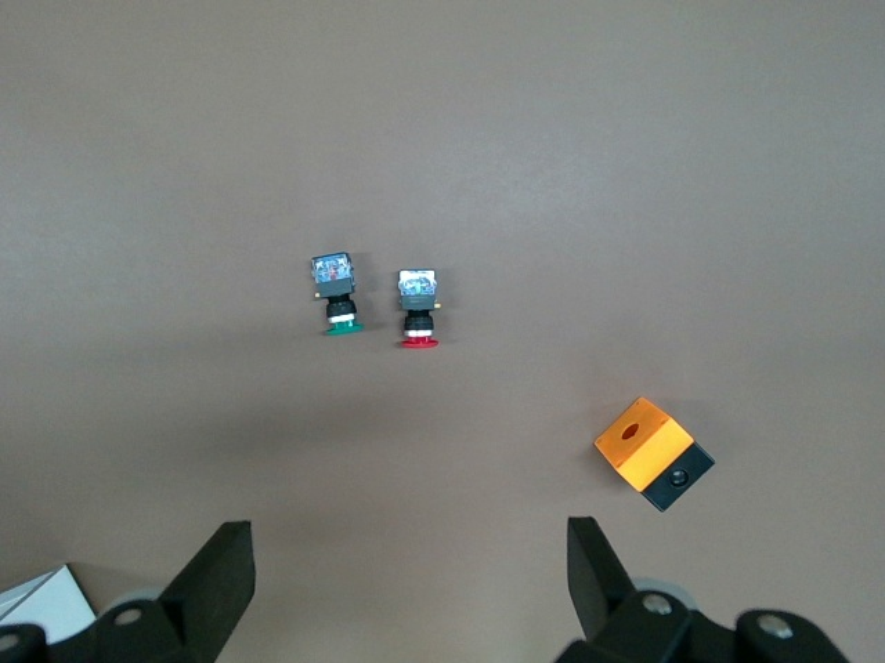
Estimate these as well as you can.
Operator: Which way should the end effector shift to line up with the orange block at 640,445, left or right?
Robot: Right
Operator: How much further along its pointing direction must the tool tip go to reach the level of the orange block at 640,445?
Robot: 331 millimeters
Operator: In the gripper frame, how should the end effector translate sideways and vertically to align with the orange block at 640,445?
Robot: Right by 199 millimeters, then down by 85 millimeters
